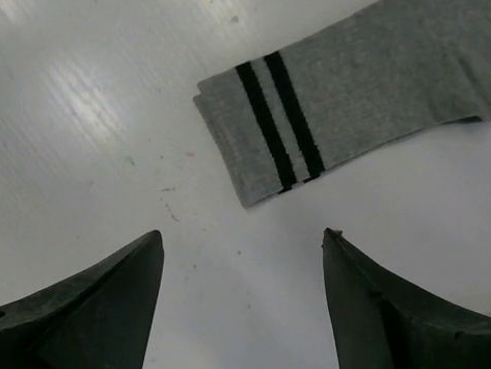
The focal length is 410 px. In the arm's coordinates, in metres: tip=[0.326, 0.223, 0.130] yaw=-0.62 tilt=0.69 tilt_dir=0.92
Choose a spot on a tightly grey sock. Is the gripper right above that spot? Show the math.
Tightly grey sock: pixel (430, 56)
Going straight down, the gripper lands at: (245, 186)
Error right in the picture: about 0.112 m
Error up in the picture: about 0.080 m
Picture right, in the arm's axes = (cos(yaw), sin(yaw)) = (cos(-0.62), sin(-0.62)) = (0.814, -0.581)
Picture up, in the arm's axes = (-sin(yaw), cos(yaw)) = (0.581, 0.814)
Move = error right * picture right + error up * picture up = 0.112 * (0.814, -0.581) + 0.080 * (0.581, 0.814) = (0.138, 0.000) m
New position = tip + move = (0.326, 0.223) + (0.138, 0.000) = (0.464, 0.223) m
Distance to move = sqrt(0.138^2 + 0.000^2) = 0.138 m
Lined up (within 0.02 m)? 0.138 >= 0.02, so no
